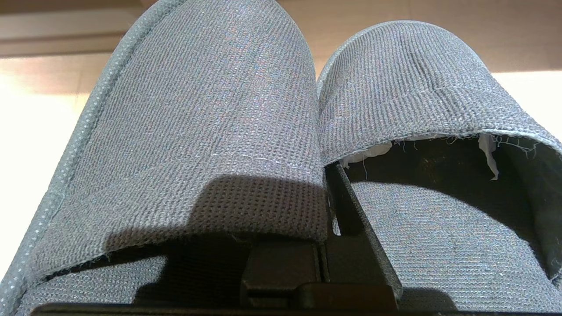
> If you measured straight from pixel [52, 96] to pixel [10, 199] with a ruler, what would you get, in inches?
roughly 11.1 inches
> How far off is pixel [55, 106] from whoever took this picture, in inches?
roughly 29.7 inches
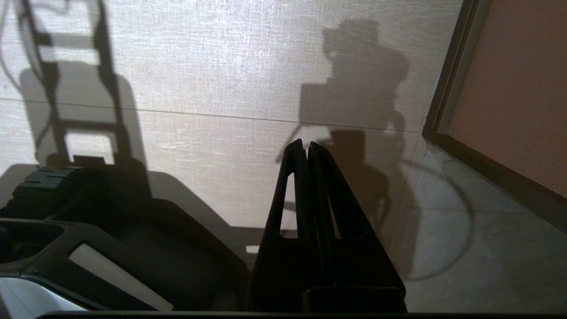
> If you measured straight from pixel [363, 139] to pixel [344, 48] with a ruler, what would you get, in inches?
roughly 5.2 inches
> How far off is pixel [376, 158] from whoever took this picture, in inches?
roughly 17.6 inches
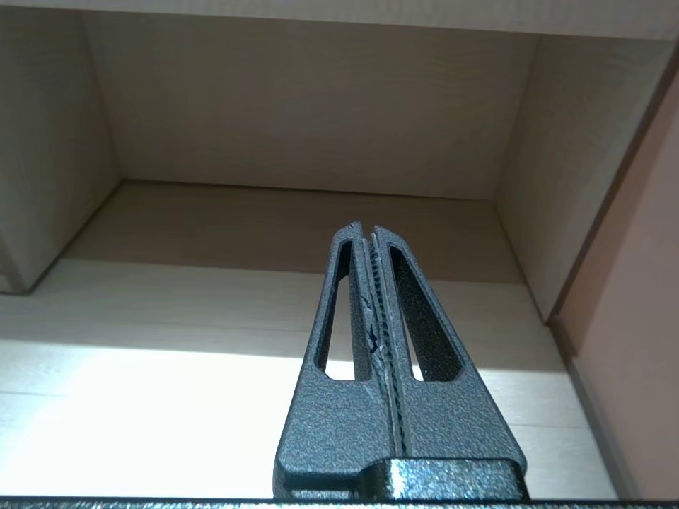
> If you measured straight from pixel [629, 268] to pixel [299, 30] with a ruler, what would you get, in inches?
roughly 34.7 inches
> How far off is pixel [80, 201] from whoever took this picture, in inches?
roughly 46.8 inches
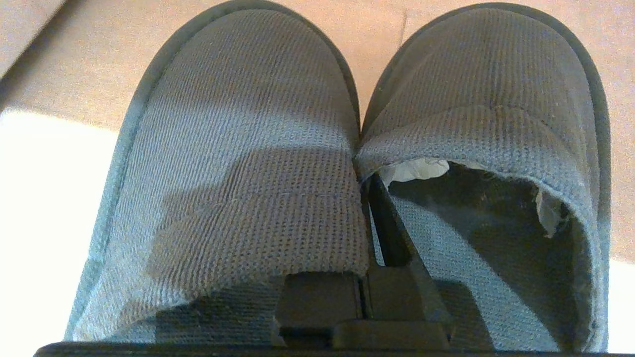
> If you measured straight from pixel [121, 49] to pixel [44, 251] with a ruler, what would you get, in inches?
roughly 7.0 inches
> How far off is pixel [45, 67] from whoever took this picture, in inches?
roughly 10.7 inches
